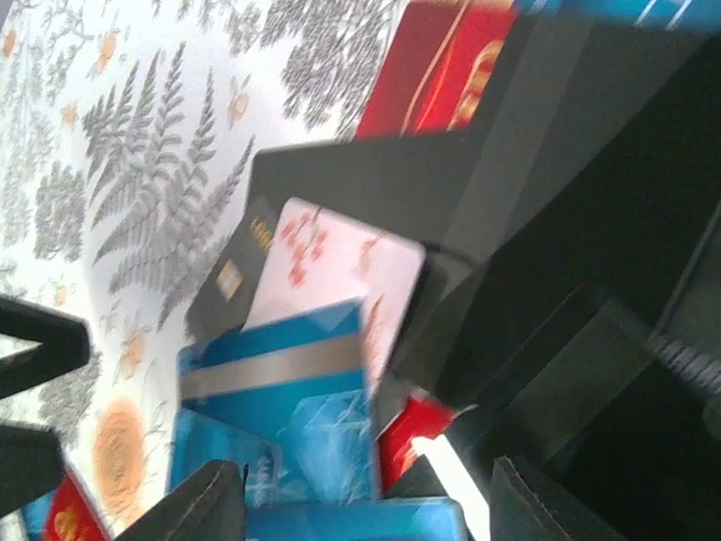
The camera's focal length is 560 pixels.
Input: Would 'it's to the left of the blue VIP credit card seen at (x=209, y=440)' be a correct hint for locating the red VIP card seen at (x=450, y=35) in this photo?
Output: No
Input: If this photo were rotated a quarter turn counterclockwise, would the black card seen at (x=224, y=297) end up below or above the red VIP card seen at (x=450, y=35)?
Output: Below
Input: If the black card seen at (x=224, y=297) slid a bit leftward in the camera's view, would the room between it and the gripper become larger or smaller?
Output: Larger
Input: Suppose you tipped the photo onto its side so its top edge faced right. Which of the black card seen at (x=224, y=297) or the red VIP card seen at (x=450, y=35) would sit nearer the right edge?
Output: The red VIP card
